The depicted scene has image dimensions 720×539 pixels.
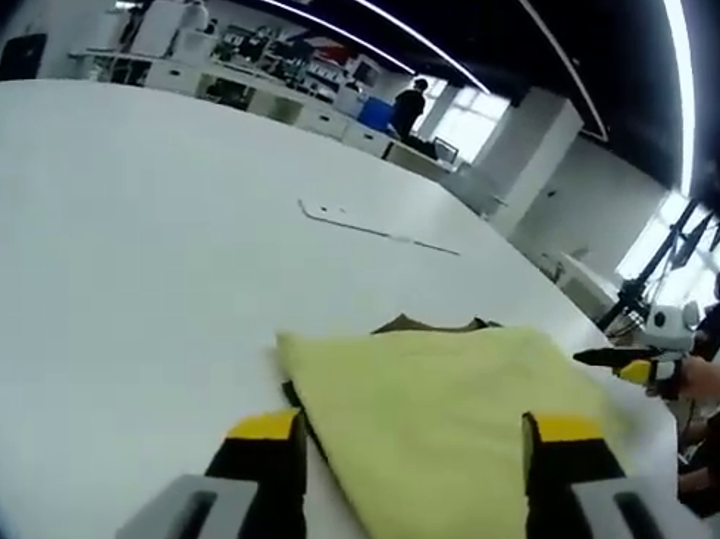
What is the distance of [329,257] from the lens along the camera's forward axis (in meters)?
0.319

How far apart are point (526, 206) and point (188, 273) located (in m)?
4.906

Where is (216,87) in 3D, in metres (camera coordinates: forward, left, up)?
(3.600, 2.201, 2.621)

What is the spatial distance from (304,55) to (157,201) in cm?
609.8

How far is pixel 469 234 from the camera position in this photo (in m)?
0.720

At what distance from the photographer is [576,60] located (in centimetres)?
224.2

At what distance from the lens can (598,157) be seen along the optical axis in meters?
3.733

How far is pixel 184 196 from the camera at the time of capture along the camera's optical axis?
28.3cm

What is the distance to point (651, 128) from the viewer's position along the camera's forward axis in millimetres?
2236

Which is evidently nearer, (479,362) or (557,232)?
(479,362)

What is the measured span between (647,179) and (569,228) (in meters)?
1.644

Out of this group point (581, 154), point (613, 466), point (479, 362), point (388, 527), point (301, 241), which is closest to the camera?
point (613, 466)

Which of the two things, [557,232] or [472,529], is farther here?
[557,232]

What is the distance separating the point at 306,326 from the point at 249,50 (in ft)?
19.914

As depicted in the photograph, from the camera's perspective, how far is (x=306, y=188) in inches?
17.73

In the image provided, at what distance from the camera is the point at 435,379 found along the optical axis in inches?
8.58

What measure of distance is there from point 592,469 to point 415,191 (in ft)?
2.691

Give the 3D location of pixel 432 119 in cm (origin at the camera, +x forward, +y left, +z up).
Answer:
(585.6, -141.8, 317.8)

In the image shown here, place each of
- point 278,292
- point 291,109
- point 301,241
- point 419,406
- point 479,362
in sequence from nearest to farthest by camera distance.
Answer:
point 419,406
point 278,292
point 479,362
point 301,241
point 291,109

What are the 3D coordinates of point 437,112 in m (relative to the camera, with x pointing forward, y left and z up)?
(5.793, -1.502, 3.342)

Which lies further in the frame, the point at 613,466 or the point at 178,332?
the point at 178,332

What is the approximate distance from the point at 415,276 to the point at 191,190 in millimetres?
284

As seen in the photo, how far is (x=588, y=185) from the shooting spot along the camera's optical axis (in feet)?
12.726
